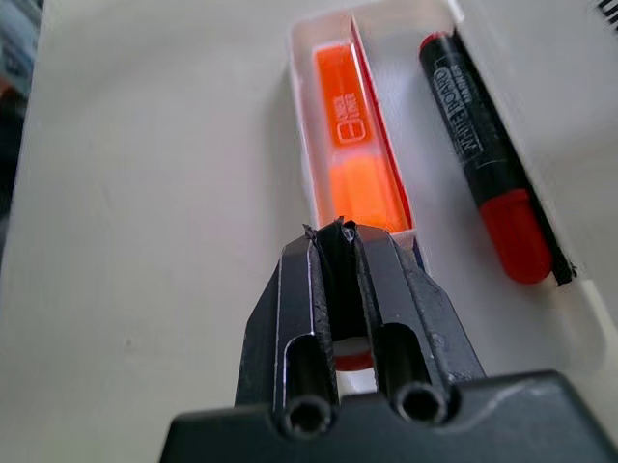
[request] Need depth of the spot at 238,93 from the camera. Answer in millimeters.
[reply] Roughly 204 millimeters
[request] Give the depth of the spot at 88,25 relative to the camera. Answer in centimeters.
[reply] Roughly 24.8 centimeters
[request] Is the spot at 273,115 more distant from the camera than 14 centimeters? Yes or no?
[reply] Yes
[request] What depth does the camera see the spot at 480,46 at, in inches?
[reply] Roughly 7.1 inches
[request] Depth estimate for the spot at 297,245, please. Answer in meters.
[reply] Roughly 0.092 meters
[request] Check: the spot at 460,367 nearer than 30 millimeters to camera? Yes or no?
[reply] No
